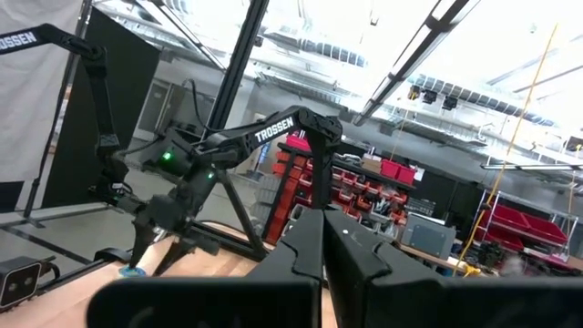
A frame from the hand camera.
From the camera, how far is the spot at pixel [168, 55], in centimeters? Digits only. 455.2
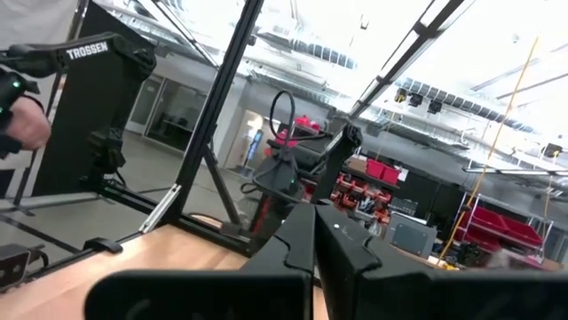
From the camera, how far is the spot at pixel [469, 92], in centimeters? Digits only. 355.7
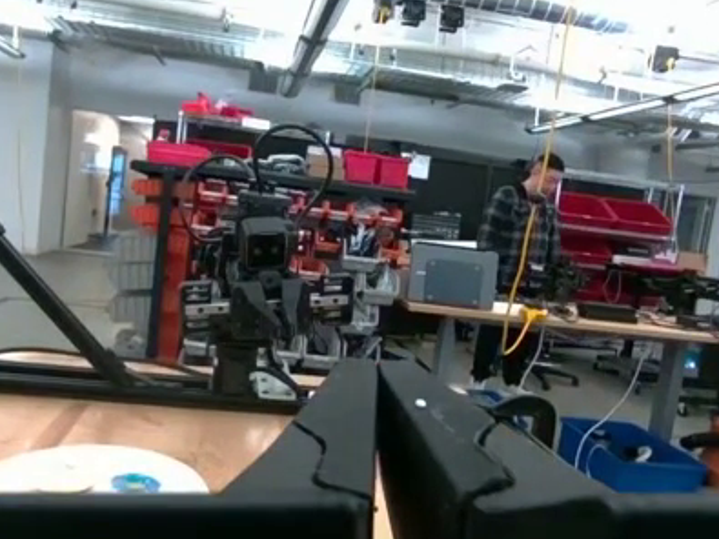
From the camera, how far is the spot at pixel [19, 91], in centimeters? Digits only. 437.5
